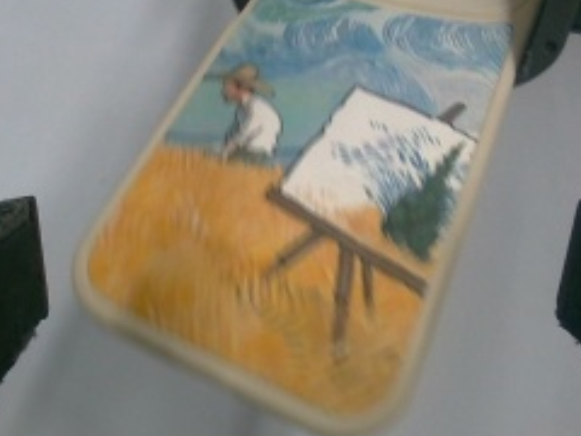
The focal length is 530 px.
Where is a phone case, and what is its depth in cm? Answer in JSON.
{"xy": [269, 248], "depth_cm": 12.5}
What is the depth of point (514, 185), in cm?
25.2
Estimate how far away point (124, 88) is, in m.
0.282
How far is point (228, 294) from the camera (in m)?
0.121
